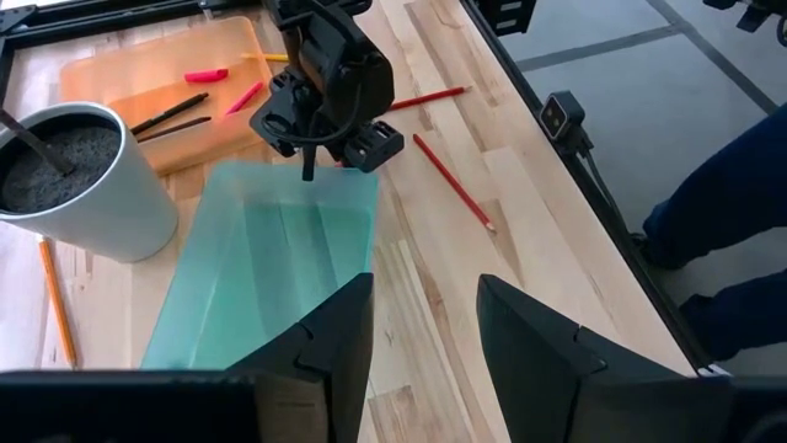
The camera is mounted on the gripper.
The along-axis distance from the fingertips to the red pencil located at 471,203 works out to 14.5 inches.
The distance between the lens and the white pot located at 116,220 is 15.1 inches.
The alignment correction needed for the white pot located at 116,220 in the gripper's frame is 11.1 inches to the left and 2.8 inches down.
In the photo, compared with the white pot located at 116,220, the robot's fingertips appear lower.
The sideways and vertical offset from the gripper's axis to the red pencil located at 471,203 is 3.2 inches to the right and 3.4 inches down.
